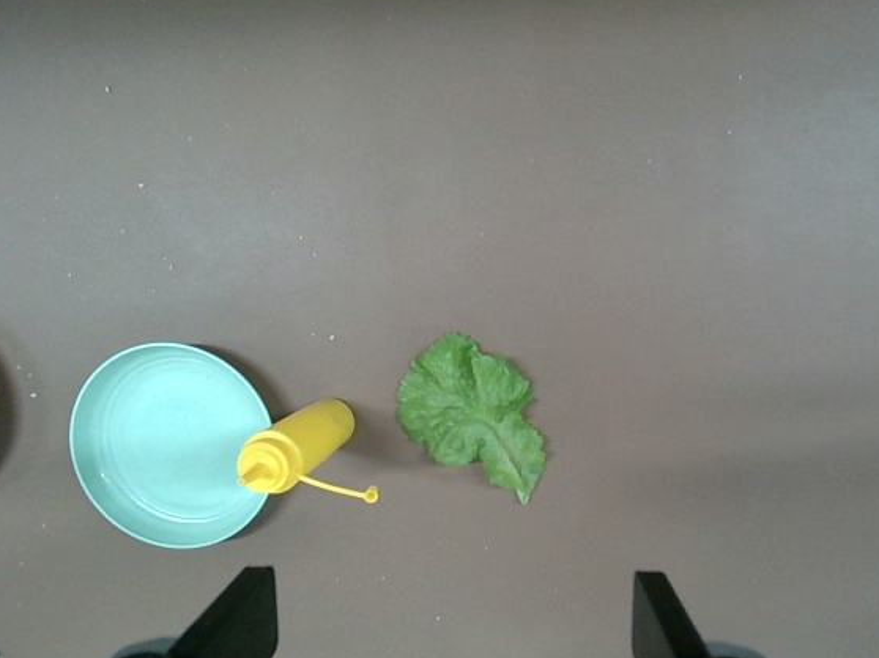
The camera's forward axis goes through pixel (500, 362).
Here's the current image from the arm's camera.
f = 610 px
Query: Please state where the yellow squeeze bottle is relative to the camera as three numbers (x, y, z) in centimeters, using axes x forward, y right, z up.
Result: [42.9, -15.7, -6.8]
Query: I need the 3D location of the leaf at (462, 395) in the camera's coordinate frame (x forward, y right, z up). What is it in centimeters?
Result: [55.7, -3.4, -3.0]
